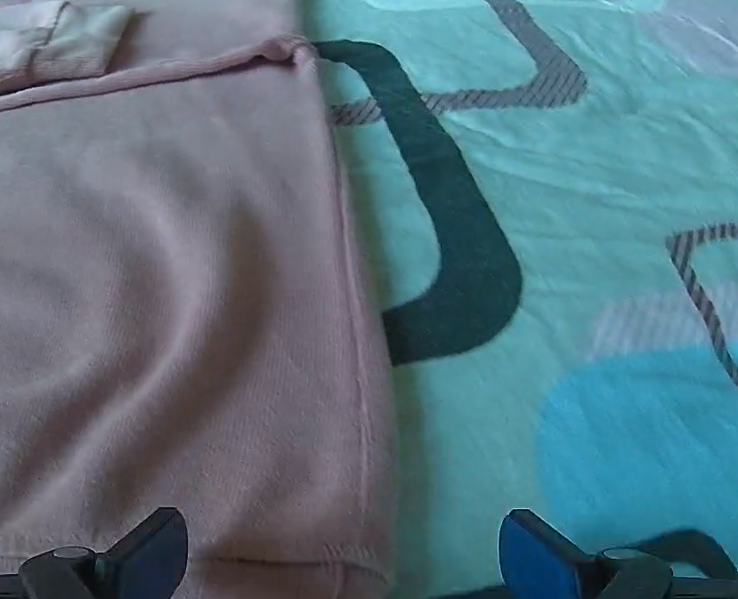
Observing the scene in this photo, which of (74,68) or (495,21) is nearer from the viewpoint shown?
(74,68)

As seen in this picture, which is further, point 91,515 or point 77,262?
point 77,262

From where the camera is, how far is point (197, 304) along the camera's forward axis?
8.92 inches

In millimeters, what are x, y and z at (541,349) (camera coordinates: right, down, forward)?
(59, 16, 223)

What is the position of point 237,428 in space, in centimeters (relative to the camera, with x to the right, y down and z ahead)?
(-3.9, 3.8, 19.3)

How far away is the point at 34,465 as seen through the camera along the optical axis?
180 mm

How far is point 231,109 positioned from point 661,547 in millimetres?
278

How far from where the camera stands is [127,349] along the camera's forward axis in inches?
8.36

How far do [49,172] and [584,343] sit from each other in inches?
9.89

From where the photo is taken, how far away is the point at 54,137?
31.6cm

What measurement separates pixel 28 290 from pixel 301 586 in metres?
0.16

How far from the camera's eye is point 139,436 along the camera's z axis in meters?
0.19

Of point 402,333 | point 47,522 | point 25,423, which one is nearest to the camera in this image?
point 47,522

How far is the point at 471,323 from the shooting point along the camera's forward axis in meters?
0.23

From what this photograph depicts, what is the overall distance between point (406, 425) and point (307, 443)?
0.03 m

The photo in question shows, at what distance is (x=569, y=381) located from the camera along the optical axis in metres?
0.21

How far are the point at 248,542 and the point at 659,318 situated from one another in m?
0.17

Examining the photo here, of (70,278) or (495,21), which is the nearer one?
(70,278)

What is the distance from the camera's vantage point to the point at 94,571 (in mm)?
88

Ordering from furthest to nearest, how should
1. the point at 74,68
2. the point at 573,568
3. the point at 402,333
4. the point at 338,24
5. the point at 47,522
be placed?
the point at 338,24
the point at 74,68
the point at 402,333
the point at 47,522
the point at 573,568

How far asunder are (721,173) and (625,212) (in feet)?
0.26

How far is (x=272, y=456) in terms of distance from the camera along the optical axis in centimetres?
18.6

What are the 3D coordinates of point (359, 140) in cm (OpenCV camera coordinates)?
(-0.4, -7.7, 31.6)
